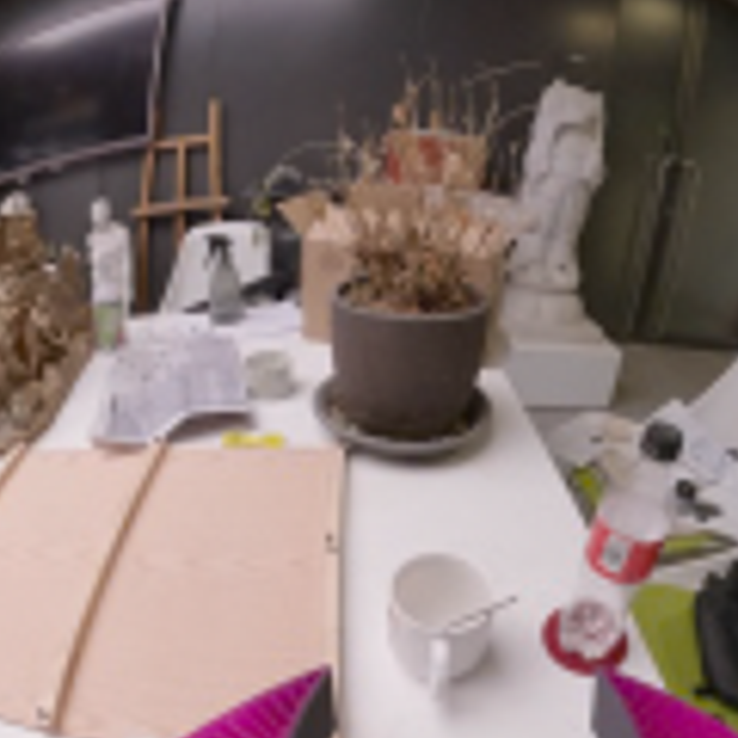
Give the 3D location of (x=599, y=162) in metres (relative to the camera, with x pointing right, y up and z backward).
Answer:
(0.977, 0.984, -2.157)

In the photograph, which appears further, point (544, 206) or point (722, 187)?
point (722, 187)

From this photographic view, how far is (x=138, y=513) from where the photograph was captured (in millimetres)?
619

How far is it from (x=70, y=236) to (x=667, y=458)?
9.850 feet

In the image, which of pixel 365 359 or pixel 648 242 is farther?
pixel 648 242

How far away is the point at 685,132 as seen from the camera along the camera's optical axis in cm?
267.5

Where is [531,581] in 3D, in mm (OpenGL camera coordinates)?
(171, -224, -522)

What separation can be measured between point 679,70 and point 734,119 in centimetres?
52.6

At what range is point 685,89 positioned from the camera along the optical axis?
254.2 centimetres

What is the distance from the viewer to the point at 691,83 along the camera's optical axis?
2.521 meters

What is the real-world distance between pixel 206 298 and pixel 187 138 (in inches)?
37.22

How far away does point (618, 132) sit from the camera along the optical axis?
8.873 ft

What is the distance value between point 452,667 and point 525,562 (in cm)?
19.5

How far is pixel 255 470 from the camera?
2.298ft

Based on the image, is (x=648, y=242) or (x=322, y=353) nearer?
(x=322, y=353)

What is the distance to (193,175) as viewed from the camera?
8.224 ft

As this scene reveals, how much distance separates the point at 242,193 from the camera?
8.408 ft
